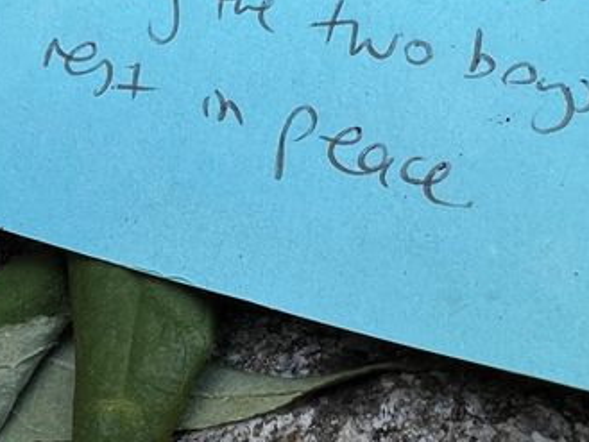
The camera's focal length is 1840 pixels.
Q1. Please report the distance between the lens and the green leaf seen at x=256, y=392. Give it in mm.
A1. 156mm

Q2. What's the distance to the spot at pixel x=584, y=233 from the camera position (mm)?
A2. 148mm

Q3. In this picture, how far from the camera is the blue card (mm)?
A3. 158mm

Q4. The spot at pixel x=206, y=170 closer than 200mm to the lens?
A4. yes

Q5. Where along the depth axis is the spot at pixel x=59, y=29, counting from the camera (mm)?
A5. 169mm

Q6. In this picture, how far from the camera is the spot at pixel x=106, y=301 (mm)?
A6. 157mm

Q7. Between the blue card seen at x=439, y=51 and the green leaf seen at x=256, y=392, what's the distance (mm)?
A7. 33mm

